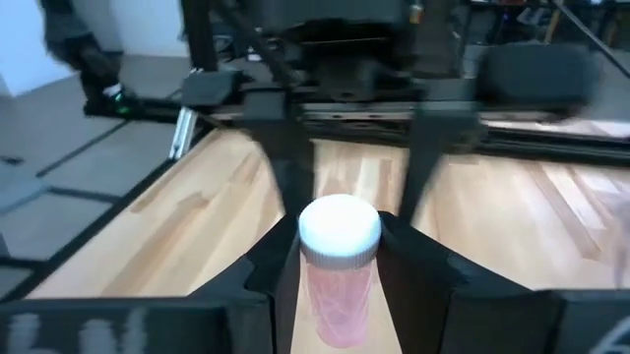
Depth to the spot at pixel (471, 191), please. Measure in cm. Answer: Depth: 42.8 cm.
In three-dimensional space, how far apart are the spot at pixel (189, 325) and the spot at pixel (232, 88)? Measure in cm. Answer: 13.6 cm or so.
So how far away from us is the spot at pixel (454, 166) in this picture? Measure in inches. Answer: It's about 18.9 in away.
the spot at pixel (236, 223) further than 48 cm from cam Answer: No
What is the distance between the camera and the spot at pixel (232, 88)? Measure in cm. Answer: That's 15.6 cm.
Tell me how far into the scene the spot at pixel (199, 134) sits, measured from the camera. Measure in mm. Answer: Close to 577 mm.
